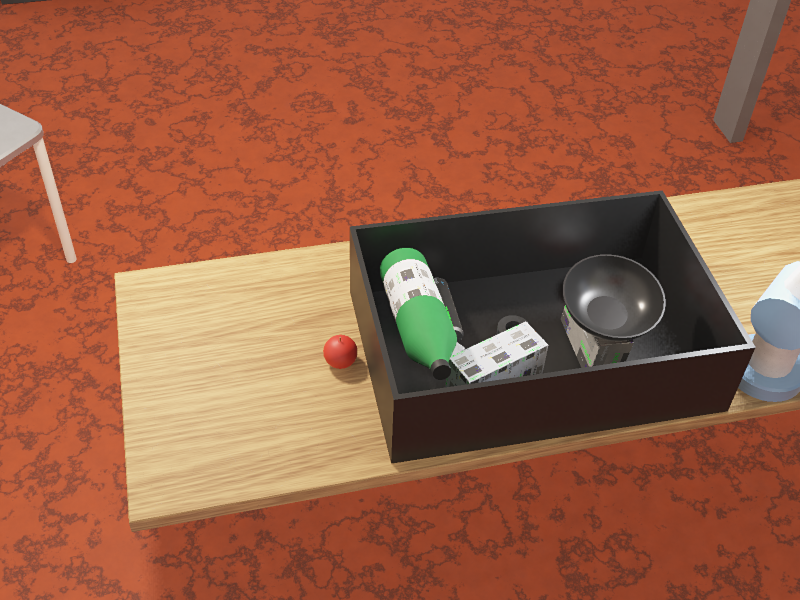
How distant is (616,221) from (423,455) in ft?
2.012

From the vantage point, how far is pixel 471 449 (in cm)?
167.7

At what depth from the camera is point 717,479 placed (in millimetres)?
2422

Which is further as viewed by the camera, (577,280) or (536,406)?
(577,280)

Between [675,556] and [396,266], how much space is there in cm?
102.3

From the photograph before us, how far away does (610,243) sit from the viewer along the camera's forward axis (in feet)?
6.449

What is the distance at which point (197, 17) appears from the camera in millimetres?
3792

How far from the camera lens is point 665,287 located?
6.306ft

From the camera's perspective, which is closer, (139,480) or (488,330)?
(139,480)

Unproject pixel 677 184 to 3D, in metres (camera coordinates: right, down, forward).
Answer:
(0.881, -0.367, 3.192)

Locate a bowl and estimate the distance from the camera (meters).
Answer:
(613, 297), 1.781 meters

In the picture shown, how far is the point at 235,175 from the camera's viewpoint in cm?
315.7

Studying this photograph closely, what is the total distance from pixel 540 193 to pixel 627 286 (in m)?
1.395

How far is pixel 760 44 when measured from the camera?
3.088m

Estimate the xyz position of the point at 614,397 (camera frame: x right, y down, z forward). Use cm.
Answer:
(35.3, 16.0, 165.4)

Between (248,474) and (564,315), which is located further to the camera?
(564,315)

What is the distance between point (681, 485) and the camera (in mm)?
2407

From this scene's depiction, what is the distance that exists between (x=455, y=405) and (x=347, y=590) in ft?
2.616
